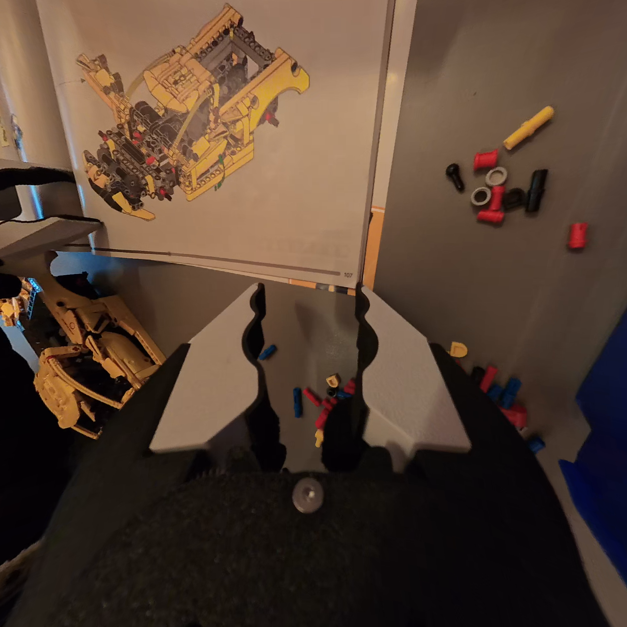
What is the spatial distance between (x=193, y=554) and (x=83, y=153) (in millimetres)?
279

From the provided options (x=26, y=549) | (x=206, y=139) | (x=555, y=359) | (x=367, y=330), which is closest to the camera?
(x=367, y=330)

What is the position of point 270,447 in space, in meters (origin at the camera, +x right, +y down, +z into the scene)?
(-0.037, 0.116, 0.227)

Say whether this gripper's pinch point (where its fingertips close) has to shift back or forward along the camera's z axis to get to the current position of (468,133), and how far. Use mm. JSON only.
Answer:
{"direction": "back", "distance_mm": 34}

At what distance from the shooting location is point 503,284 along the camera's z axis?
5.02 inches

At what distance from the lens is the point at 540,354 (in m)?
0.128

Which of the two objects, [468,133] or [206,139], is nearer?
[468,133]

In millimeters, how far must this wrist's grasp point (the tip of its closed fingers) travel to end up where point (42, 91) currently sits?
267

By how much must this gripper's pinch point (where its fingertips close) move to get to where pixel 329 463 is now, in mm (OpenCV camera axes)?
(13, 132, 53)

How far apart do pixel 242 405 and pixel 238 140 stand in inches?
6.61

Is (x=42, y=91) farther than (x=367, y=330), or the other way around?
(x=42, y=91)

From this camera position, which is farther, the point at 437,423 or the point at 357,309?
the point at 357,309

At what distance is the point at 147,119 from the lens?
183 mm

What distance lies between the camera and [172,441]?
0.205 ft

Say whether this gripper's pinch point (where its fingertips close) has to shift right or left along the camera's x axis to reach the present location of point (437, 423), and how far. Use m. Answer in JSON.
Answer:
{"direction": "right", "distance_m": 0.032}

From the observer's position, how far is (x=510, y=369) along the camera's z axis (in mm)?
135

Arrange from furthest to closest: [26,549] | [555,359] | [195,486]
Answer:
[26,549] > [555,359] > [195,486]

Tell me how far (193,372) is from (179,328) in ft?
0.605

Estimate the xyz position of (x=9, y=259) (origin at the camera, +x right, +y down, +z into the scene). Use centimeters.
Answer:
(-21.4, -3.8, 18.6)

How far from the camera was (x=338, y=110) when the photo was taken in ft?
0.454

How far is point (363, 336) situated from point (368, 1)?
0.504 feet

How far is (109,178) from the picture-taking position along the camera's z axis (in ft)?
0.676

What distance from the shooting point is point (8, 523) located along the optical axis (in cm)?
32.9

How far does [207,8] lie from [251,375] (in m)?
0.213

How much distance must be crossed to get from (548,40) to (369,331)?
131 millimetres

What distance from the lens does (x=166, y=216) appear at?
0.668ft

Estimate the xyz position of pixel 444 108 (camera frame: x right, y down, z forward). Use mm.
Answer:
(60, -93, 120)
